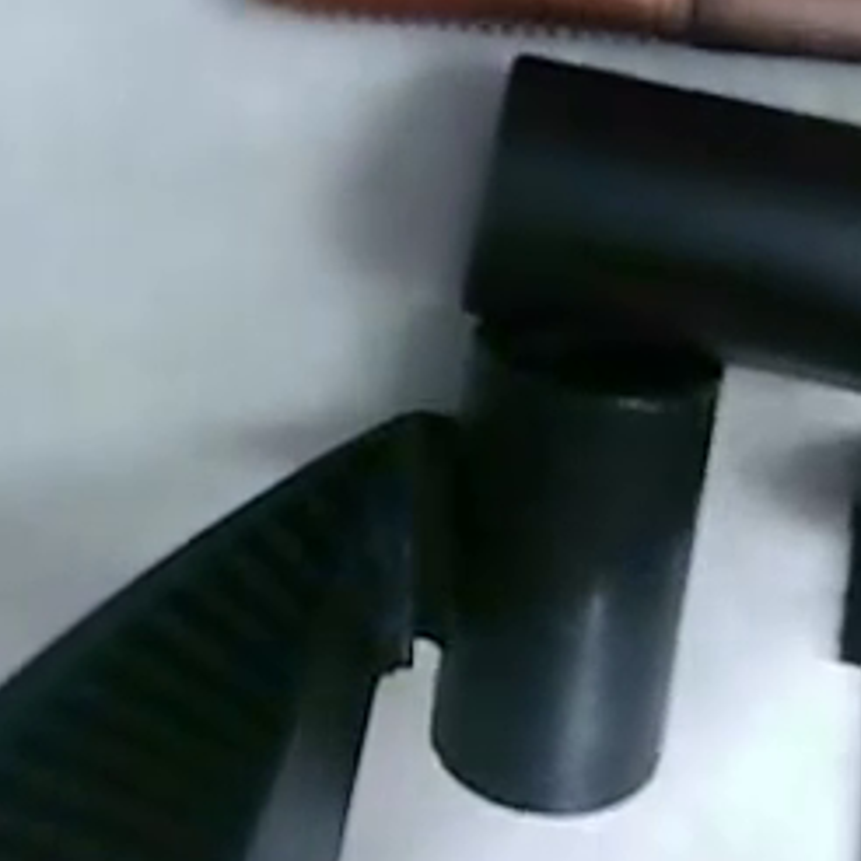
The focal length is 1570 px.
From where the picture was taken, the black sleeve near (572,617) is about 0.128 m away.
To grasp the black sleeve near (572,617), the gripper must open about 0.020 m.
